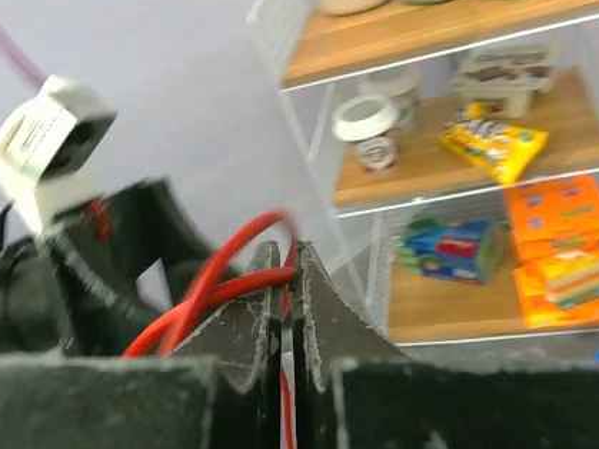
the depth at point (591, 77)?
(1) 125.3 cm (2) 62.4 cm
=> (2)
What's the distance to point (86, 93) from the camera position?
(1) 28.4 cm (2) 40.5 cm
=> (1)
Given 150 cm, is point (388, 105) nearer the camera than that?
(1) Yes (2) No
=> (1)
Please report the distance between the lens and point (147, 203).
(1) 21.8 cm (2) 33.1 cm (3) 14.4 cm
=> (2)
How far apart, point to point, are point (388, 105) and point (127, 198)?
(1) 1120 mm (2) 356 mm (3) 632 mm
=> (2)
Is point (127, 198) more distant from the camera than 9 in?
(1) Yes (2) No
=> (1)
